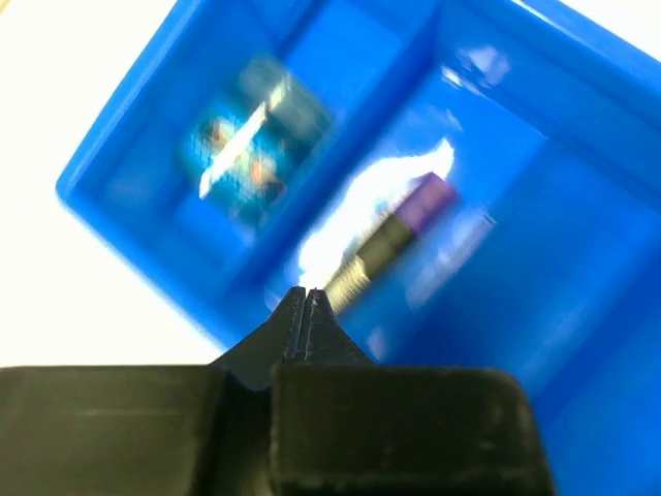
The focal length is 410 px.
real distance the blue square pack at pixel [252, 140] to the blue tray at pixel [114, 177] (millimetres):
76
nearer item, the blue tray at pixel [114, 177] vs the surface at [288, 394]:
surface at [288, 394]
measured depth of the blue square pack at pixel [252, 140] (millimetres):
186
